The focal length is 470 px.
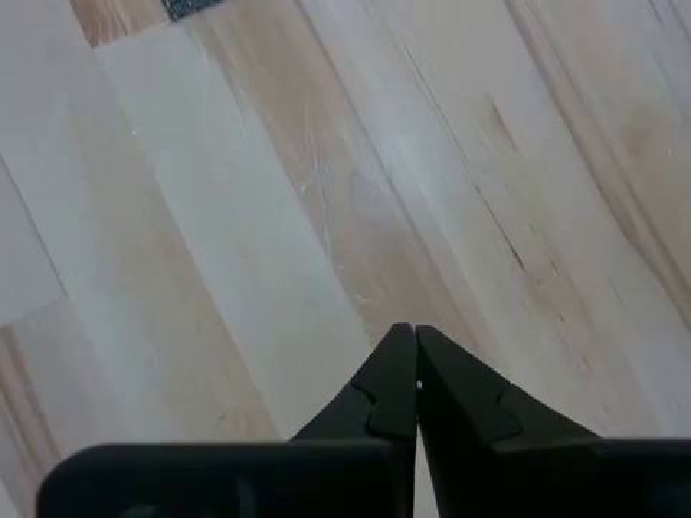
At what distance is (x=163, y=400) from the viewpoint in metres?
0.166

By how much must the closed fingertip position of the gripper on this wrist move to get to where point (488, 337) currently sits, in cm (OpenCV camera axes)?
(3.9, 1.1, 6.8)

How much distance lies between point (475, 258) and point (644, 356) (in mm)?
79

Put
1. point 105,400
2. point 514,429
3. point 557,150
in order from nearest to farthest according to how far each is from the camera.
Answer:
1. point 514,429
2. point 105,400
3. point 557,150

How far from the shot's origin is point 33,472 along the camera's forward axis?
6.33 inches

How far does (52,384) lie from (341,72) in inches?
6.06

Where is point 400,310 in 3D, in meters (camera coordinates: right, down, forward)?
(0.021, 0.019, 0.175)

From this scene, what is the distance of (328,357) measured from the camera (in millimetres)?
171

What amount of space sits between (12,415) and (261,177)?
0.386 ft

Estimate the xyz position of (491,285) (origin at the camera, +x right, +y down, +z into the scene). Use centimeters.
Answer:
(5.7, 1.0, 17.8)

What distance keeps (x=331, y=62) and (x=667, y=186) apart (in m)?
0.147

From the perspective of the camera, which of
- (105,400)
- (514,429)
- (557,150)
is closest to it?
(514,429)

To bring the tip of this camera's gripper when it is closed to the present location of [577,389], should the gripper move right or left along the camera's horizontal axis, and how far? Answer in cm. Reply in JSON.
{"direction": "right", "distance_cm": 7.5}

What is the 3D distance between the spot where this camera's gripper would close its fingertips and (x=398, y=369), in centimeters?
3.0

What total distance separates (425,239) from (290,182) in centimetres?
5.6

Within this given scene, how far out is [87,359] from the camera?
16.6cm

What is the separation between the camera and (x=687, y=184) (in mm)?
188

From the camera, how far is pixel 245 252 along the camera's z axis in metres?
0.173

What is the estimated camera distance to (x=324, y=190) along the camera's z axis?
177 millimetres

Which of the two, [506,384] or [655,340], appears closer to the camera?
[506,384]

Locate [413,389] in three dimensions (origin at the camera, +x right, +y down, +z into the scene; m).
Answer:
(0.011, 0.020, 0.073)

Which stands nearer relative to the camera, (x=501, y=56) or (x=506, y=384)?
(x=506, y=384)

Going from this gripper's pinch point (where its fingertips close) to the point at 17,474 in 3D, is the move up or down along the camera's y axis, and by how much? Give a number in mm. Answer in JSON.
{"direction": "down", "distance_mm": 53}

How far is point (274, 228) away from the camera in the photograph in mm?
175

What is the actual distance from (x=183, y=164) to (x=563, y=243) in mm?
149

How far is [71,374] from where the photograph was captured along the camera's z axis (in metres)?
0.165

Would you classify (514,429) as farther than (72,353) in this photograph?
No
